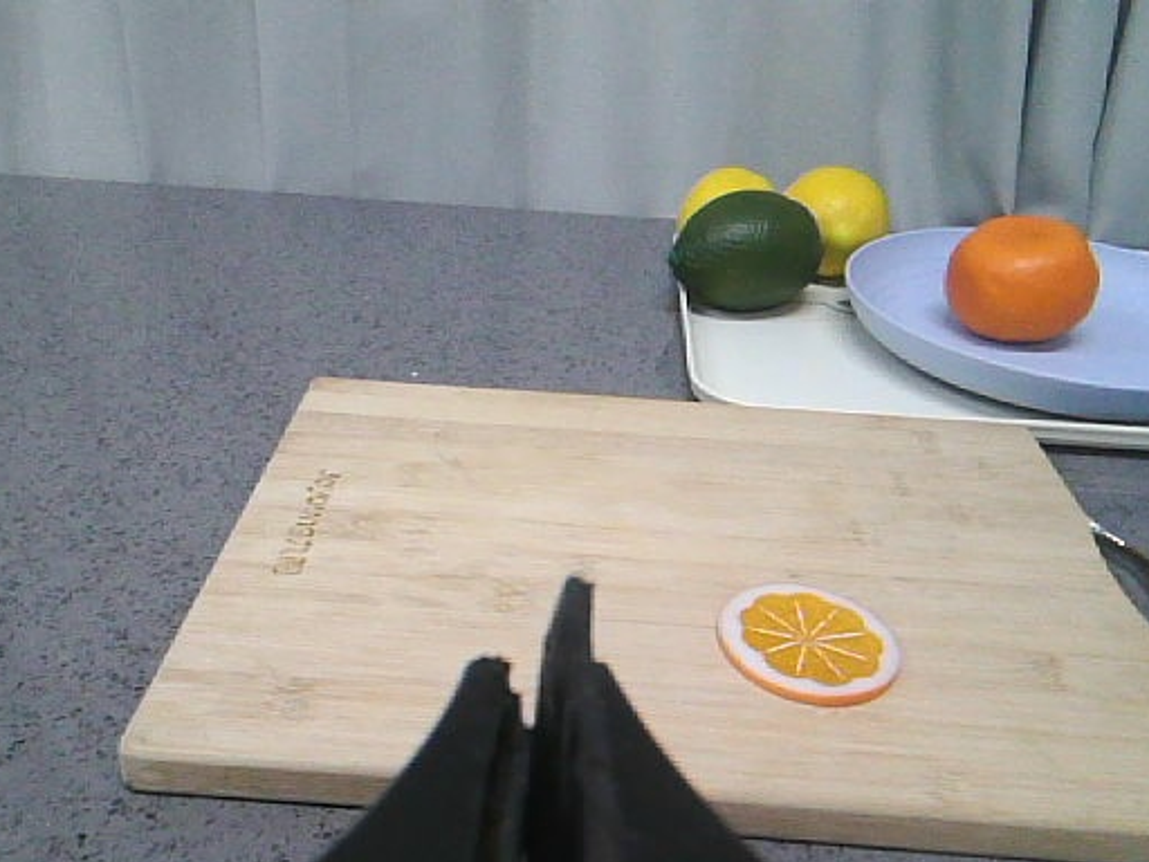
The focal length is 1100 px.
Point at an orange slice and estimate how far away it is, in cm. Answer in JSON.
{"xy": [800, 640], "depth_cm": 35.9}
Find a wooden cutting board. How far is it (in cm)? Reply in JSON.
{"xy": [416, 526], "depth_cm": 41.1}
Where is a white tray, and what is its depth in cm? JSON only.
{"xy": [800, 358], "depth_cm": 59.1}
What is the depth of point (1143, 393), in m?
0.51
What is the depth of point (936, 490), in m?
0.45
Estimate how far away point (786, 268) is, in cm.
61.0
